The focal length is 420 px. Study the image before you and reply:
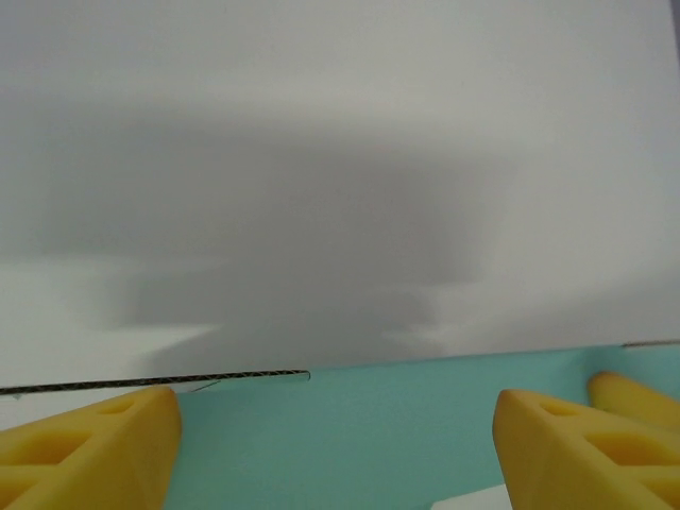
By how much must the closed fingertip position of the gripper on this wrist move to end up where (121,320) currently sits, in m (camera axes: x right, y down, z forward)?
(-0.131, 0.005, 0.156)

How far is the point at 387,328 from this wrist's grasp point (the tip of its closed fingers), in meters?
0.239

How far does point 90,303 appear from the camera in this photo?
0.796ft

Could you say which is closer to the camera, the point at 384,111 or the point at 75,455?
the point at 75,455

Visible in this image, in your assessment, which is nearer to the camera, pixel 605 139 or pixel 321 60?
pixel 321 60

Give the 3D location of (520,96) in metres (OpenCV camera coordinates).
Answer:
(0.178, -0.154, 0.401)

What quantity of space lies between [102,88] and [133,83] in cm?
1.8

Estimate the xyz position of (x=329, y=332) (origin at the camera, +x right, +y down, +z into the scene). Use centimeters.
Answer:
(-0.5, 5.6, 30.7)

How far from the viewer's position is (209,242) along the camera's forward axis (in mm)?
273

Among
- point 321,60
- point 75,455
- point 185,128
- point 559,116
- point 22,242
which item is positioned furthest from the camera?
point 559,116

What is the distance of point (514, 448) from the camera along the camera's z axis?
0.276ft

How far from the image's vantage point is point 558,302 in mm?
413

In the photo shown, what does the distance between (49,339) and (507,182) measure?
1.236ft

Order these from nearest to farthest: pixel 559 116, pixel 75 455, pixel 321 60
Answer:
pixel 75 455
pixel 321 60
pixel 559 116

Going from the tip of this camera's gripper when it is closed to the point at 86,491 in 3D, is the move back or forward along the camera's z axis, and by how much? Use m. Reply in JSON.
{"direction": "back", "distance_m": 0.032}

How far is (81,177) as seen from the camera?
24.3cm

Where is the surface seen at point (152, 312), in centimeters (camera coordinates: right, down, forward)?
(-11.4, 3.6, 25.6)

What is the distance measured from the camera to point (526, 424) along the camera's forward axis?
7.9 cm

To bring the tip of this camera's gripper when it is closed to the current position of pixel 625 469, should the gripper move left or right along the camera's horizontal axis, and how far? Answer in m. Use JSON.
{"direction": "right", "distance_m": 0.040}

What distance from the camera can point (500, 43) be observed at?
39.3 cm

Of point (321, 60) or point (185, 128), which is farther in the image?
point (321, 60)

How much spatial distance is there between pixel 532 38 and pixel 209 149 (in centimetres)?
34.4

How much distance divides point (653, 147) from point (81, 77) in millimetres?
591

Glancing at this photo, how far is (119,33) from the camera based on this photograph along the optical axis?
255mm

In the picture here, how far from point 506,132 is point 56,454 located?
410 millimetres

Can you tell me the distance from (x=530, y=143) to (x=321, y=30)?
229 millimetres

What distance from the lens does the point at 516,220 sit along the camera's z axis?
15.46 inches
